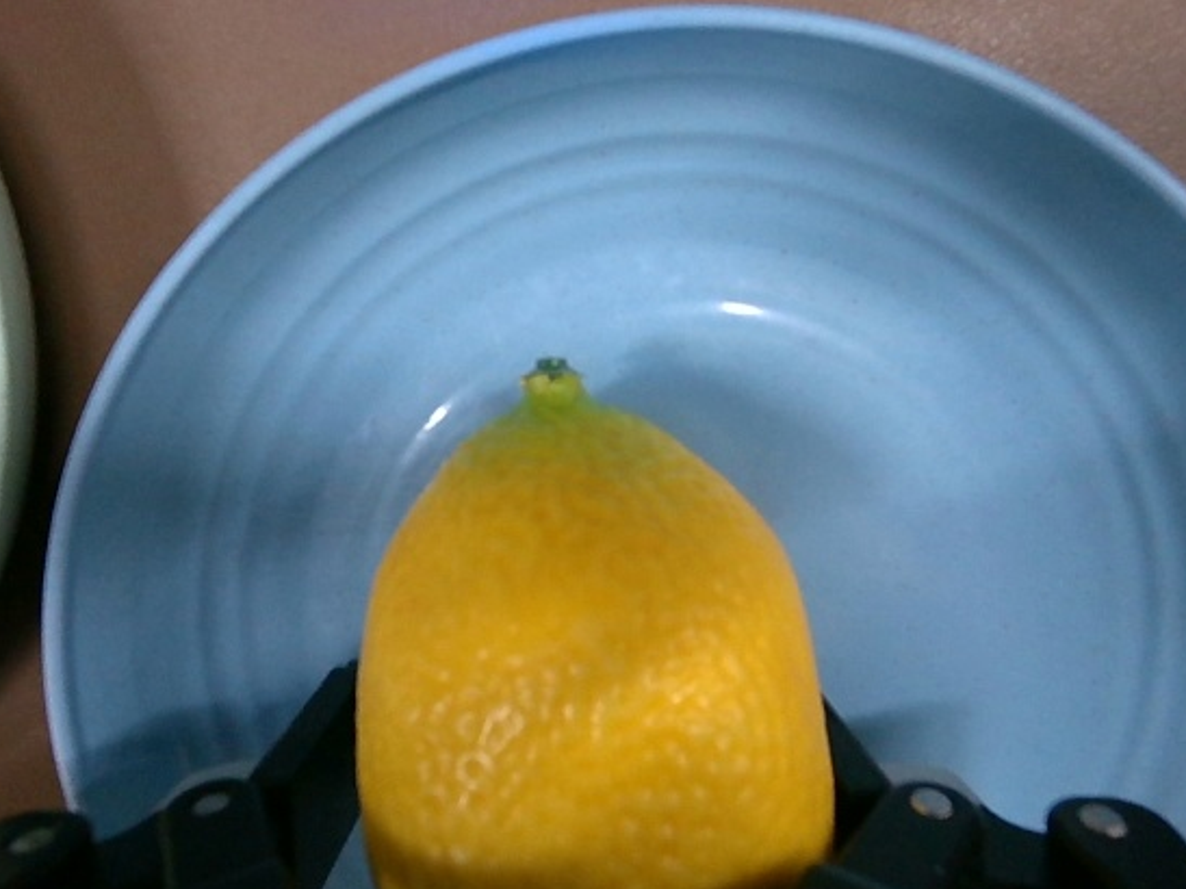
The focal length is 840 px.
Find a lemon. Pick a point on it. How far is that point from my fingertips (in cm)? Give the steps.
Where the fingertips would meet: at (574, 688), depth ≈ 16.4 cm
Lemon: at (588, 720), depth ≈ 8.5 cm
Ahead = object depth - fingertip depth = 8.5 - 16.4 = -7.9 cm
Right of the fingertips ≈ 0.7 cm
Down from the fingertips ≈ -2.5 cm
Total distance = sqrt(ahead^2 + right^2 + down^2) = sqrt((-7.9)^2 + 0.7^2 + (-2.5)^2) = 8.3 cm
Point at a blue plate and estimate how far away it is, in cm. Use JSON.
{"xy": [994, 369], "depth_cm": 12.7}
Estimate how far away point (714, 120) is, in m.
0.120
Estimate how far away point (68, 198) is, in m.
0.143
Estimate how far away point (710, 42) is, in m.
0.108
